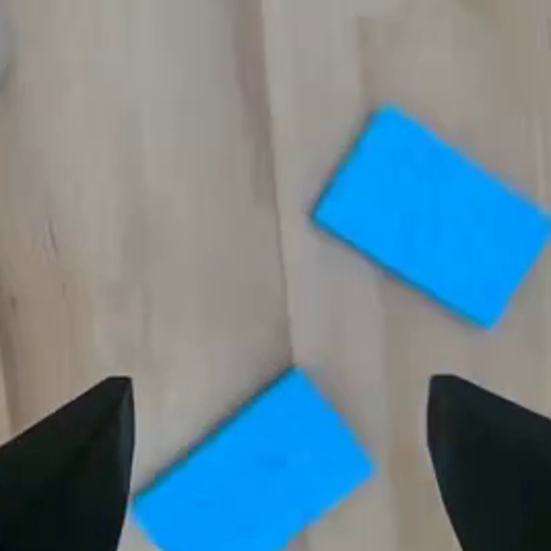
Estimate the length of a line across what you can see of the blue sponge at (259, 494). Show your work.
Physical size: about 6.4 cm
Edge pixels: (210, 435), (294, 537)
Size in pixels = sqrt((294 - 210)^2 + (537 - 435)^2) = 132 px
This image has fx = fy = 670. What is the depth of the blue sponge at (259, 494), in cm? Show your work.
Depth = focal length * physical size / size in pixels = 670 * 6.4 / 132 = 32.5 cm
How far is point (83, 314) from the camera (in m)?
0.314
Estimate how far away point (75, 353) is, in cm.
31.5
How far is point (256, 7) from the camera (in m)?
0.312
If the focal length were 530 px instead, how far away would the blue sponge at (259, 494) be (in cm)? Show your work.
Depth = focal length * physical size / size in pixels = 530 * 6.4 / 132 = 25.7 cm
